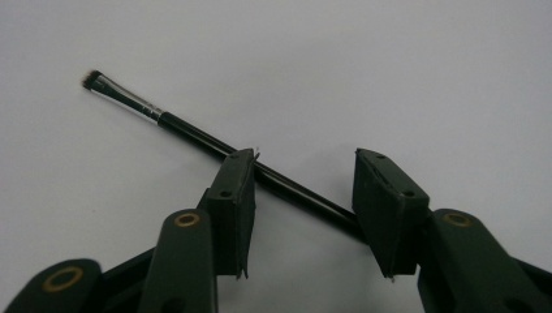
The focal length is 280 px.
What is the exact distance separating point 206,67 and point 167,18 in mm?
43

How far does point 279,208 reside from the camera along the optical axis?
11.0cm

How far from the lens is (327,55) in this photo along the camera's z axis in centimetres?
14.3

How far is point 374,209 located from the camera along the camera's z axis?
8.0 cm

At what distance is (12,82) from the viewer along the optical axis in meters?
0.14

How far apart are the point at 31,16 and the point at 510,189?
250mm

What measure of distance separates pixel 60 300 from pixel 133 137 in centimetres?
8.4

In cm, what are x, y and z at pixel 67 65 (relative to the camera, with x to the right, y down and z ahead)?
(-10.5, -4.5, 14.0)

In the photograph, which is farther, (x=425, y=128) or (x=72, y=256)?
(x=425, y=128)

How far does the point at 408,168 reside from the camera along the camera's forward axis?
0.382 ft

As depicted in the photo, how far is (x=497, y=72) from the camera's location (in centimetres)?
13.8

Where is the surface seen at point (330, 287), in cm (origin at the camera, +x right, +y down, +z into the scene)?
(1.8, 4.5, 9.7)

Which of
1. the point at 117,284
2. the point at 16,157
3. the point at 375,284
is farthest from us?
the point at 16,157

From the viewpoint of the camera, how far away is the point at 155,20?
0.505 feet

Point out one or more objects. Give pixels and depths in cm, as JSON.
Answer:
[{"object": "worktop", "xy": [389, 78], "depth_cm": 13.6}]

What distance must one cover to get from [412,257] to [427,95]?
89mm

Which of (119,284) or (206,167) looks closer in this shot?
(119,284)

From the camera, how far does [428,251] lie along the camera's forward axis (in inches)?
2.60
